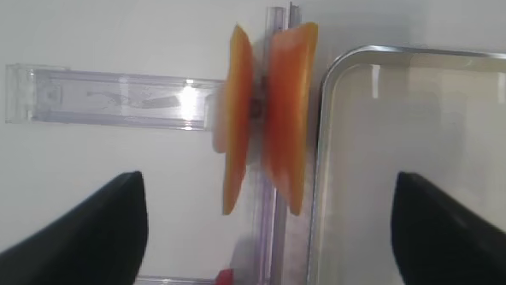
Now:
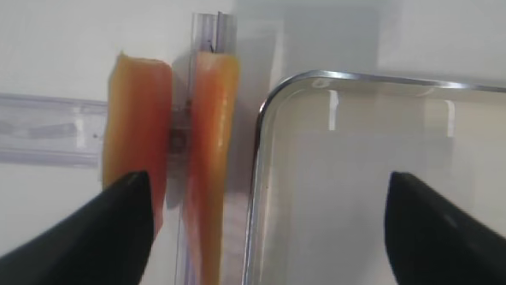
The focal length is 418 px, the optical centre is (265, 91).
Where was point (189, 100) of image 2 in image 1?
[264, 75]
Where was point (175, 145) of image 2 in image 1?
[254, 112]
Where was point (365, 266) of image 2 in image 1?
hidden
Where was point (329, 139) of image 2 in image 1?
[379, 106]
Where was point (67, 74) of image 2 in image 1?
[171, 58]
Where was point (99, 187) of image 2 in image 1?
[195, 146]
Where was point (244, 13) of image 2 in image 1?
[307, 5]
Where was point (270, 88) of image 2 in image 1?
[329, 65]
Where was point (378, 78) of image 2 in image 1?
[418, 51]
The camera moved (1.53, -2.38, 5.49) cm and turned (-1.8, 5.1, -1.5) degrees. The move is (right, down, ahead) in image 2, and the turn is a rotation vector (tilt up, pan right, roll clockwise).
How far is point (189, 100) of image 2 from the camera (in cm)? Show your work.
Same point in image 1: (264, 75)
Lens distortion: small
With the camera's turn undone = (264, 75) rotated by (1.8, -5.1, 1.5) degrees = (227, 61)
Disparity in y = 61 - 100 = -39 px
Pixels from centre = 61 - 91 = -30 px
Depth = (focal length · move down - pixels from centre · move ahead) / disparity = (418 · (-2.38) - (-30) · 5.49) / (-39) = (-994.84 - (-164.7)) / (-39) = -830.14 / (-39) = 21.3 cm
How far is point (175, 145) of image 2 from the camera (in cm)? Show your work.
Same point in image 1: (254, 112)
Lens distortion: small
With the camera's turn undone = (254, 112) rotated by (1.8, -5.1, 1.5) degrees = (216, 98)
Disparity in y = 98 - 145 = -47 px
Pixels from centre = 98 - 91 = 7 px
Depth = (focal length · move down - pixels from centre · move ahead) / disparity = (418 · (-2.38) - 7 · 5.49) / (-47) = (-994.84 - 38.43) / (-47) = -1033.27 / (-47) = 22.0 cm
